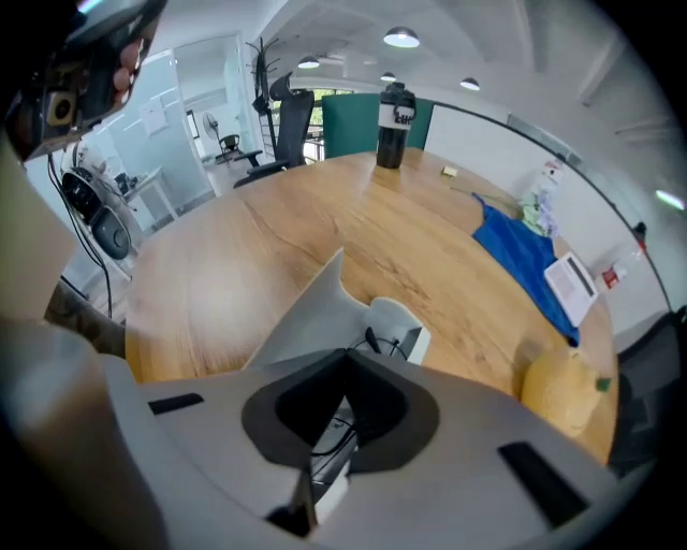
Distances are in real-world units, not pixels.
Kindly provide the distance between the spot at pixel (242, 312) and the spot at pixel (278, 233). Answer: Close to 11.8 centimetres.
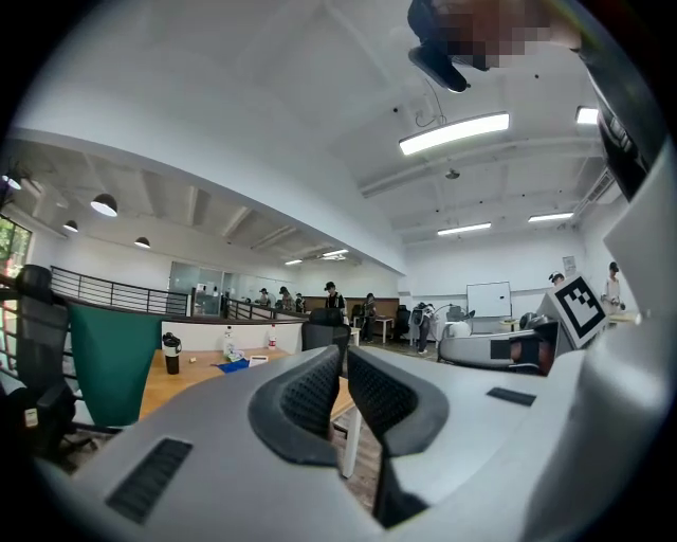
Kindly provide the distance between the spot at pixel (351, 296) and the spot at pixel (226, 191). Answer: Close to 486.7 centimetres.
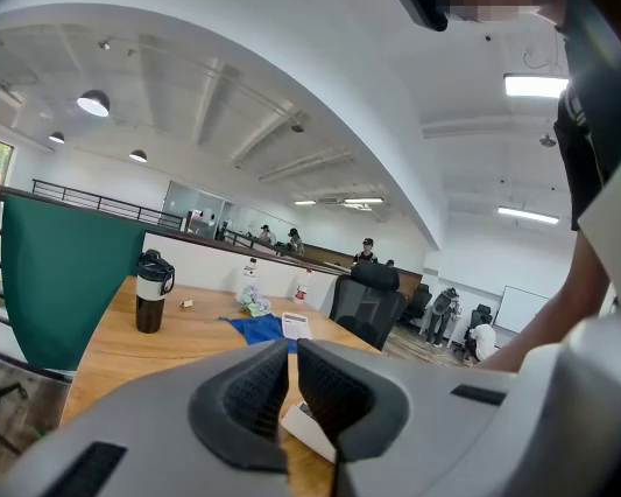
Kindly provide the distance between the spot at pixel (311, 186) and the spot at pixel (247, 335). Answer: Close to 530.9 centimetres.
